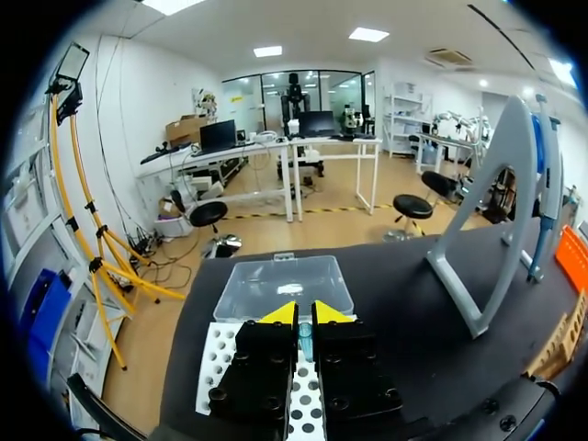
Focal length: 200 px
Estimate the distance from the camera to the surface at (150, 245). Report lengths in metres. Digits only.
1.64
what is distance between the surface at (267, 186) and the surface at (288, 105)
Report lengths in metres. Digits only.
1.28
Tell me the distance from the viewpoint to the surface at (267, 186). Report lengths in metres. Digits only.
2.71
